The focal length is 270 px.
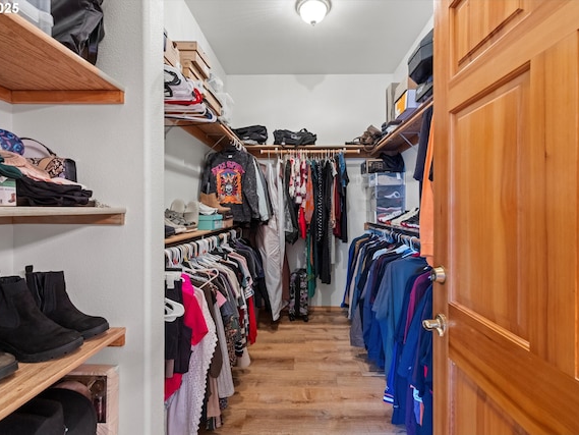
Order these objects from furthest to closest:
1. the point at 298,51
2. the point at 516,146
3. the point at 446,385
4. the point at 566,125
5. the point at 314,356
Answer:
the point at 298,51 > the point at 314,356 > the point at 446,385 > the point at 516,146 > the point at 566,125

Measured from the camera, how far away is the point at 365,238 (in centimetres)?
260

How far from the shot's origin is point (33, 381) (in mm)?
609

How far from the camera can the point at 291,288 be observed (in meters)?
3.00

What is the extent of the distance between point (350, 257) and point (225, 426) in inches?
67.8

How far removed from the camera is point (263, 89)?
10.6 feet

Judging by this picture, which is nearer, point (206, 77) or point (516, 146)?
point (516, 146)

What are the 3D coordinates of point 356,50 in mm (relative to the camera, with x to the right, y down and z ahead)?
(682, -1681, 2697)

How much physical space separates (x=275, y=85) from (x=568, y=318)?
3336 millimetres

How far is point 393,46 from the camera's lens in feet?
8.57

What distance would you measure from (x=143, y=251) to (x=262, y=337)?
79.5 inches

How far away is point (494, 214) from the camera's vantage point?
2.09 ft

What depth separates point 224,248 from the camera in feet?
6.81

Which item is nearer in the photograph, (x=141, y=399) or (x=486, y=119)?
(x=486, y=119)

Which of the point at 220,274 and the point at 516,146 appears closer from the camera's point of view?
the point at 516,146

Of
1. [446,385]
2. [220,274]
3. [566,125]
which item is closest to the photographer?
[566,125]

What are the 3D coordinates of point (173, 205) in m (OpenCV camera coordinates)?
(-0.75, -0.08, 1.79)

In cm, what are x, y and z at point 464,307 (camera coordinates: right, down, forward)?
(50, 25, 75)

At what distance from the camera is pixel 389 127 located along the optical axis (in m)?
2.27

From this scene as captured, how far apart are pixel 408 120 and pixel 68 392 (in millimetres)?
2094

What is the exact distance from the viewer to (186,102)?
1331mm

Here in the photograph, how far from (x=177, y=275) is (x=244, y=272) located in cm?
77

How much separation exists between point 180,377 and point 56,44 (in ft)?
4.04
